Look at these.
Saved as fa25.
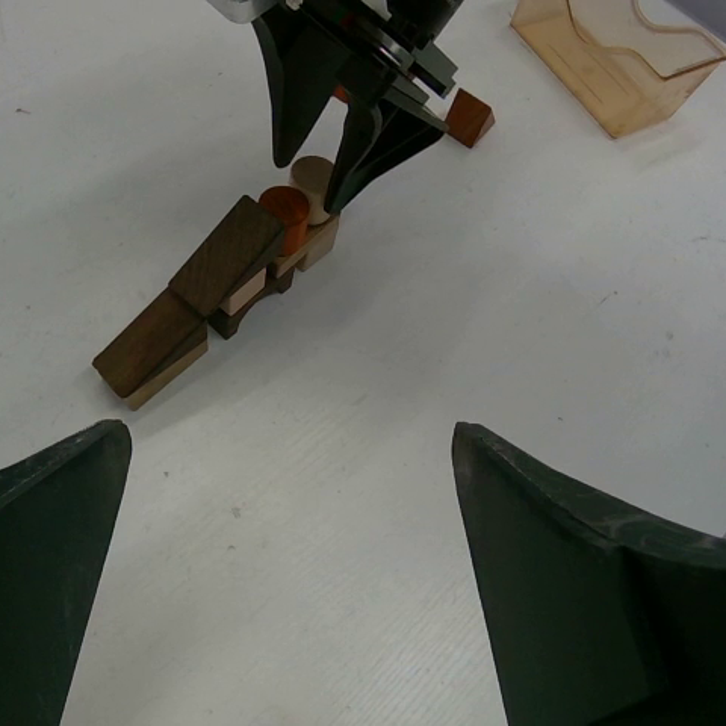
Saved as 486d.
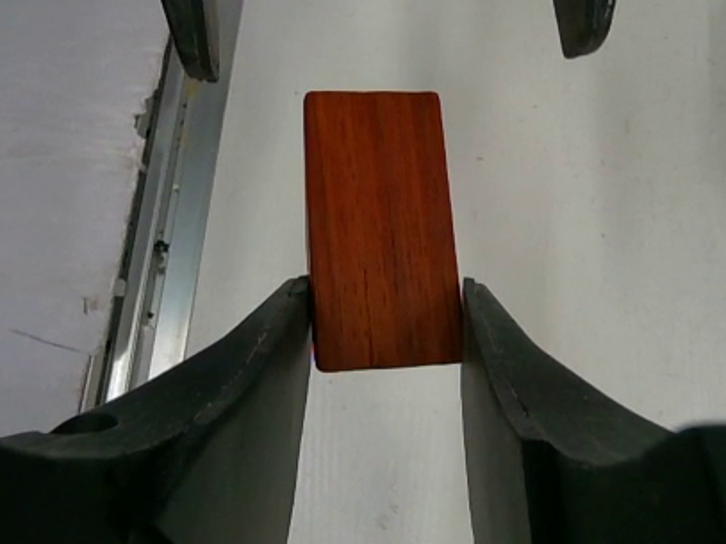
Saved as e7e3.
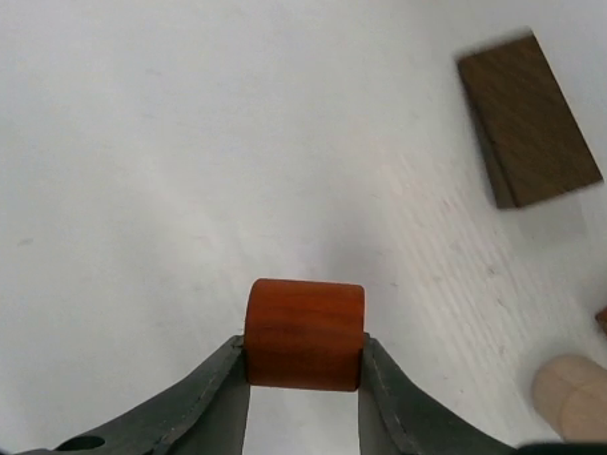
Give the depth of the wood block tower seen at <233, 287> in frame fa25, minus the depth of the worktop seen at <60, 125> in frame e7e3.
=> 11.0 cm
